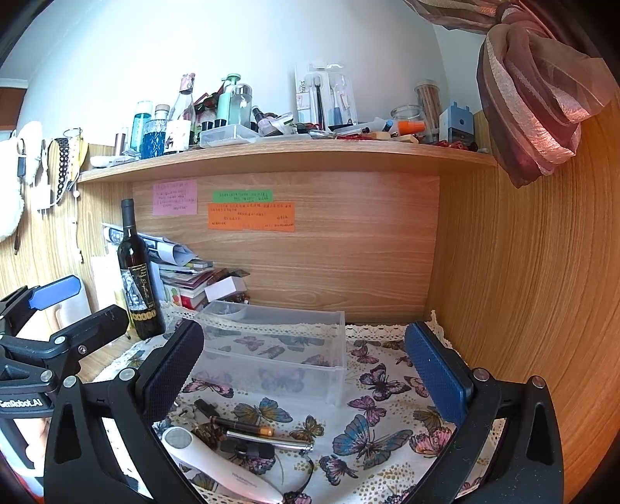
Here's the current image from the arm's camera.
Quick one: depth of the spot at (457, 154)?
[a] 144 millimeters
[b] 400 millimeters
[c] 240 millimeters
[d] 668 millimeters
c
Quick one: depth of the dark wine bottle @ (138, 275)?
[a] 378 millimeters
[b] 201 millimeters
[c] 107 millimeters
a
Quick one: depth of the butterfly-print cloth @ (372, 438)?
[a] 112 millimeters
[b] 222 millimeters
b
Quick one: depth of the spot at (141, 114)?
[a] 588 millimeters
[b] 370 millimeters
b
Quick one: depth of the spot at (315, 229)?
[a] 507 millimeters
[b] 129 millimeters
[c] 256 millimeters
a
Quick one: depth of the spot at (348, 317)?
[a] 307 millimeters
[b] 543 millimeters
b
